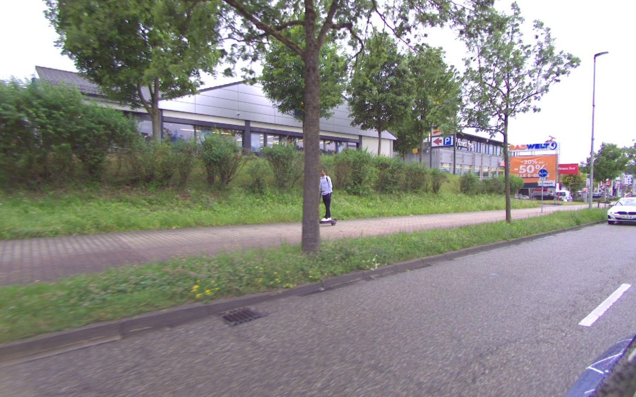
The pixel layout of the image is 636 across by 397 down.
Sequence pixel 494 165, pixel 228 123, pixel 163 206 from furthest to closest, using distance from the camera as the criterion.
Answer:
pixel 494 165
pixel 228 123
pixel 163 206

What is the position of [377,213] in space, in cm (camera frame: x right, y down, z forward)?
(289, 69, 1721)

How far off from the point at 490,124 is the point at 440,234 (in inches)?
227

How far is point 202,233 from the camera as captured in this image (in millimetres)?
9735

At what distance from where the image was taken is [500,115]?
516 inches

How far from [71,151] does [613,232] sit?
21076 millimetres

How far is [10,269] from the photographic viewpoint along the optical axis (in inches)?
225

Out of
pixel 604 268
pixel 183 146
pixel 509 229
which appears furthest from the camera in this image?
pixel 183 146

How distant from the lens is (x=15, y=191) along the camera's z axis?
431 inches

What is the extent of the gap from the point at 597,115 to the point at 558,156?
2080cm

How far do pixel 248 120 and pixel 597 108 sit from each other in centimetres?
2384

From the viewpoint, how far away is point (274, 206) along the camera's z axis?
13.4 meters

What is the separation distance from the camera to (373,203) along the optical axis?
19931mm

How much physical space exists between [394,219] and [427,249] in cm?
713

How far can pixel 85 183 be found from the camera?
40.6ft

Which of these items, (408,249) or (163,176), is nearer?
(408,249)

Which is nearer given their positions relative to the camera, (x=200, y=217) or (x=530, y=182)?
(x=200, y=217)

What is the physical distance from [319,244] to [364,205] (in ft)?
41.9

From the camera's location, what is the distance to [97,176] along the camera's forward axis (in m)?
12.6

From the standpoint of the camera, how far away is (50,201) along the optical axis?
10.7m

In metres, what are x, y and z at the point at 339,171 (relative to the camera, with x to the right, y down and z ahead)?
(1.24, -1.45, 19.92)

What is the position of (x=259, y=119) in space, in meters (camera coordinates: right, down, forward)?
(-4.55, -5.90, 27.22)
